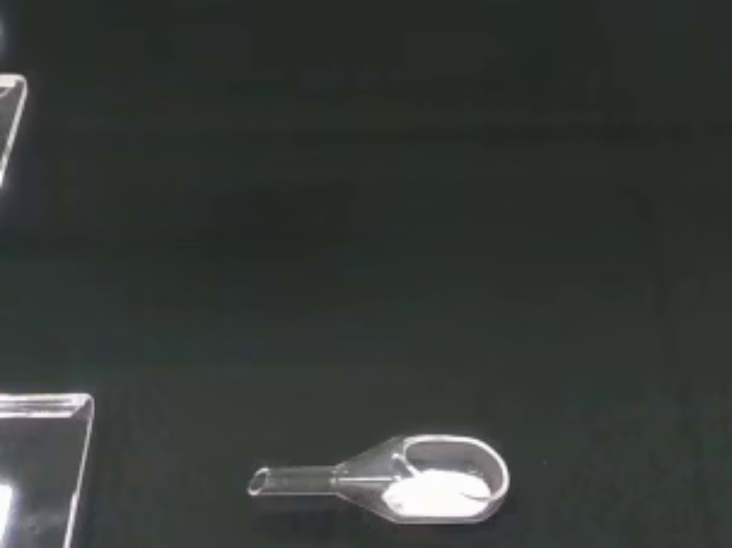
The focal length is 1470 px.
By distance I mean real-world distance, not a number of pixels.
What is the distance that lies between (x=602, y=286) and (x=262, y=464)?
19.1 cm

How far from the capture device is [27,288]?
70.6 centimetres

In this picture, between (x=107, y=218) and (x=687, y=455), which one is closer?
(x=687, y=455)

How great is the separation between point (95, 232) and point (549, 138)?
0.245 metres

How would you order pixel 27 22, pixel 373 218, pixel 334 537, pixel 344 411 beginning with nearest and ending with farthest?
pixel 334 537 < pixel 344 411 < pixel 373 218 < pixel 27 22

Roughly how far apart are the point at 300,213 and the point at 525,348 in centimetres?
14.1

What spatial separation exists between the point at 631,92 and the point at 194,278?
275 millimetres

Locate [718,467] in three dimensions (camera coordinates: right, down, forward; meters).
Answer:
(0.149, 0.082, 0.628)

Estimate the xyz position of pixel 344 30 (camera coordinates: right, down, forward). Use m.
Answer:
(-0.013, -0.144, 0.862)

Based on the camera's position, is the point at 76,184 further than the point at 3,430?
Yes

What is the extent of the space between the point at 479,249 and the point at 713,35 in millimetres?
239

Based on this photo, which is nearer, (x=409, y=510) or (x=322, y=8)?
(x=409, y=510)

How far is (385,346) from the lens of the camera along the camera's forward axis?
2.225ft

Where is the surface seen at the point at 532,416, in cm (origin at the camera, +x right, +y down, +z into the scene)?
(7.3, 6.2, 64.7)

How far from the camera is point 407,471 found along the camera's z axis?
2.007ft

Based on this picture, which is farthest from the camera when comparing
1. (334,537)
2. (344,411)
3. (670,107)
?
(670,107)

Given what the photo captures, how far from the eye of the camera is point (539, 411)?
65.0 cm

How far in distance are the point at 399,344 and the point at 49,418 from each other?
0.158 metres

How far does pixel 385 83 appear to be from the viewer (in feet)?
2.707

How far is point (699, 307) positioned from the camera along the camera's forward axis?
69.6 centimetres

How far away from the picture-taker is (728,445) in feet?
2.088

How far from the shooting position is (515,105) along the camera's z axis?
811 millimetres

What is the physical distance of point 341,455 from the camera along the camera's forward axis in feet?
2.077
